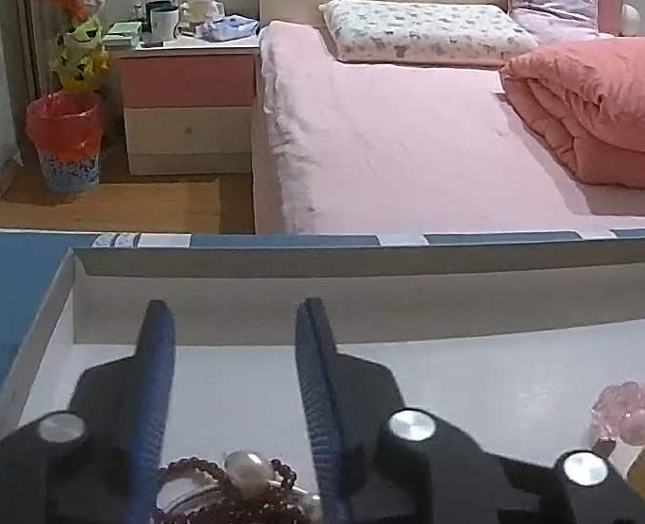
The pink bed near x=474, y=147 lies at roughly 119.4 cm from the camera.
The shallow white tray near x=427, y=279 lies at roughly 26.0 cm from the camera.
The red bin near x=63, y=152 lies at roughly 168.4 cm from the camera.
The nightstand near x=186, y=109 lies at roughly 177.2 cm from the camera.
The spot at x=347, y=111 lies at roughly 130.3 cm from the camera.
The spot at x=170, y=436 lies at roughly 20.1 cm from the camera.
Relative to the camera, the spot at x=102, y=109 is deeper than the spot at x=56, y=315 by 163.4 cm.
As the crow flies, the shallow white tray near x=427, y=279 to the pink bed near x=474, y=147 is 100.4 cm.
